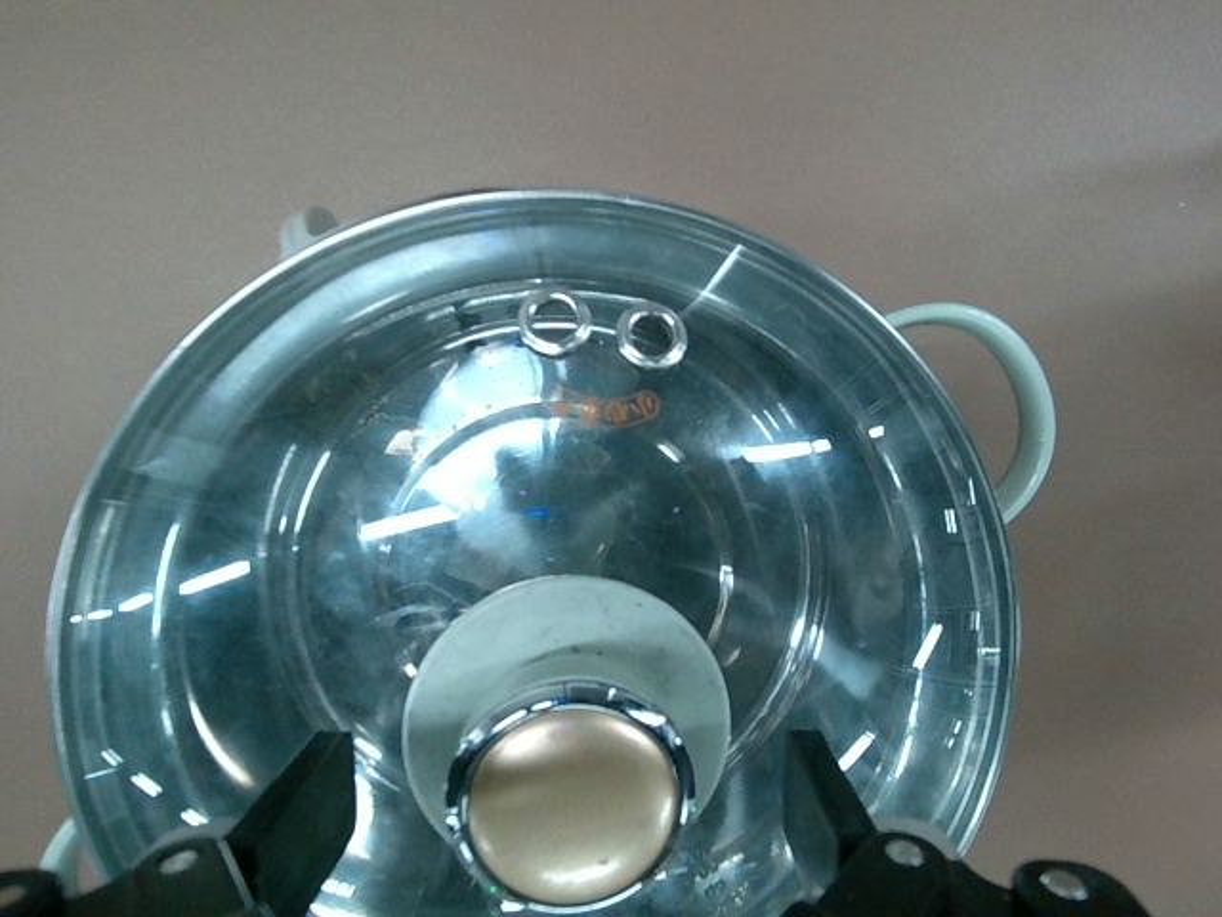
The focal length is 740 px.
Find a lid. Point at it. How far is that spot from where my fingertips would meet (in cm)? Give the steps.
Where the fingertips would meet: pixel (570, 746), depth ≈ 16.4 cm
Lid: pixel (493, 392), depth ≈ 18.7 cm
Forward = object depth − fingertip depth = 18.7 − 16.4 = 2.3 cm
Right of the fingertips ≈ -2.1 cm
Down from the fingertips ≈ -8.1 cm
Straight-line distance = √(forward² + right² + down²) = √(2.3² + (-2.1)² + (-8.1)²) = 8.7 cm
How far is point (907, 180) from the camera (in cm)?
31.7
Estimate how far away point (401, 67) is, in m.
0.291
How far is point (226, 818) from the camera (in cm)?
19.3
